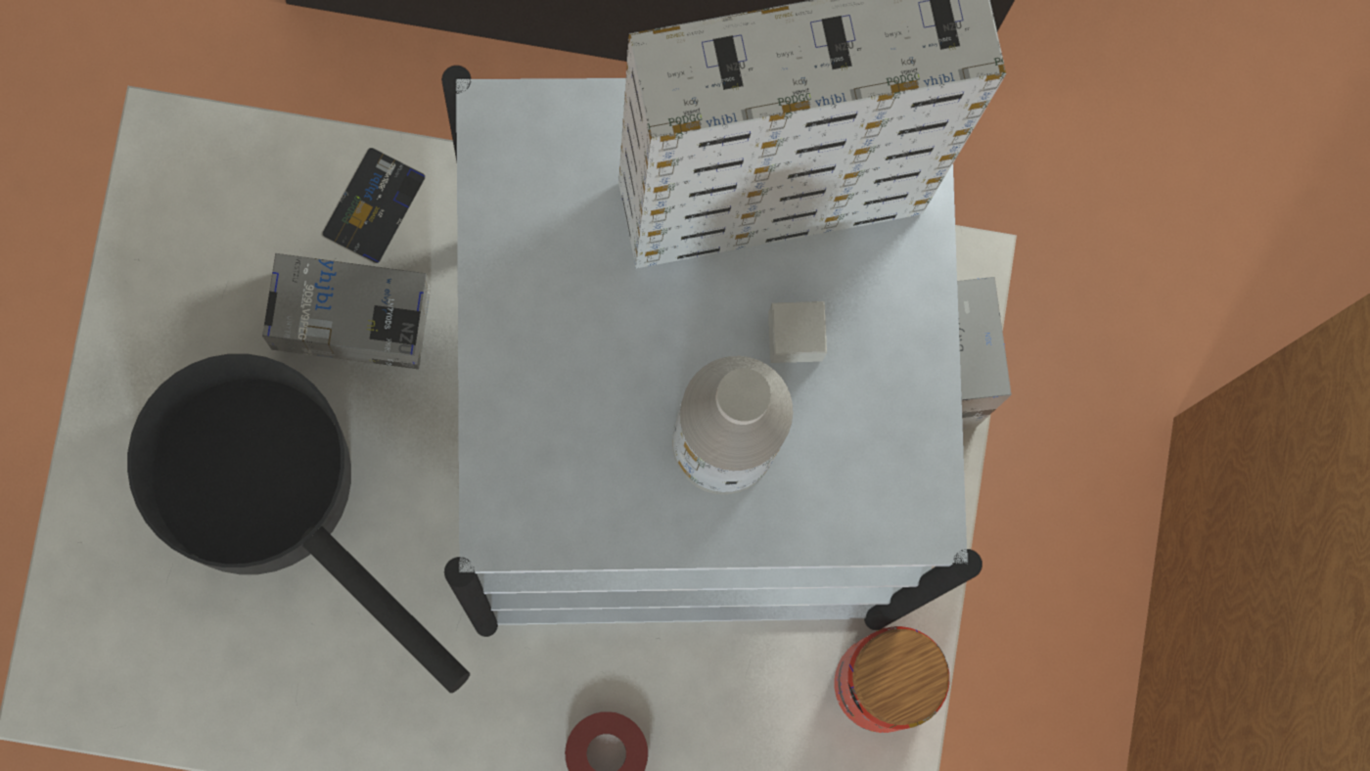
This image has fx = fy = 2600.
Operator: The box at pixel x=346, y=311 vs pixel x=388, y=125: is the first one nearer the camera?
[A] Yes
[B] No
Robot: [A] Yes
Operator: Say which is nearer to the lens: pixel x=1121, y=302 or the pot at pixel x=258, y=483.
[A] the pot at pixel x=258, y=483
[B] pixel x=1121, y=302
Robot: [A] the pot at pixel x=258, y=483
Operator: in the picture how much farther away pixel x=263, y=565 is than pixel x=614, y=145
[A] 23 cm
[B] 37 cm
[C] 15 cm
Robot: [B] 37 cm
